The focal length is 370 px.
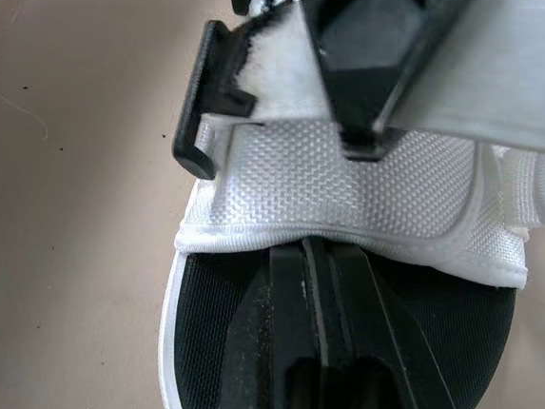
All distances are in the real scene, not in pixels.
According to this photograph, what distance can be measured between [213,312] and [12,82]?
0.113 meters

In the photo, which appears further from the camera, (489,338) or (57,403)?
(489,338)

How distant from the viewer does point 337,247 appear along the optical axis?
8.0 centimetres

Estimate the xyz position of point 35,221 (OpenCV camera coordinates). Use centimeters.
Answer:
(-7.2, 0.5, 11.0)

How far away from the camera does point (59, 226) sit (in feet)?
0.364

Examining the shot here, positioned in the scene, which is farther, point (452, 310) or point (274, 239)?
point (452, 310)

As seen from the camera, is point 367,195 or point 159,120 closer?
point 367,195

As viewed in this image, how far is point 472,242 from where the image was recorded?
0.102 meters

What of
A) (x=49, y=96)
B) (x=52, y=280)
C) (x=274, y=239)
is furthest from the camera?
(x=49, y=96)

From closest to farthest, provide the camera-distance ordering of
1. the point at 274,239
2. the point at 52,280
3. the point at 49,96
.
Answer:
1. the point at 274,239
2. the point at 52,280
3. the point at 49,96

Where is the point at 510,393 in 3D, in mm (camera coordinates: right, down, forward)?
(80, 64, 120)

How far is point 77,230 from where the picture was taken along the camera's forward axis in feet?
0.366

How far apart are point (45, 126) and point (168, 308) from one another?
0.081m

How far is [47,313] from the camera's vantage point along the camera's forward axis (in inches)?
3.90

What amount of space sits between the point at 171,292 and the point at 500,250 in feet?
0.314

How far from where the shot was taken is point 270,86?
2.34 inches

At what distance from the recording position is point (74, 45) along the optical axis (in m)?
0.146

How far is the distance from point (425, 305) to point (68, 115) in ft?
0.439

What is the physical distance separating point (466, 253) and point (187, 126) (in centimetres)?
8.1

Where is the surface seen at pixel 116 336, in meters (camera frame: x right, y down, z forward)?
(-0.043, 0.037, 0.100)

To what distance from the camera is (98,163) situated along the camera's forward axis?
0.407 ft

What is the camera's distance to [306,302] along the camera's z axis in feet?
0.203

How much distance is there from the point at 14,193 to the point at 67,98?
0.041 m
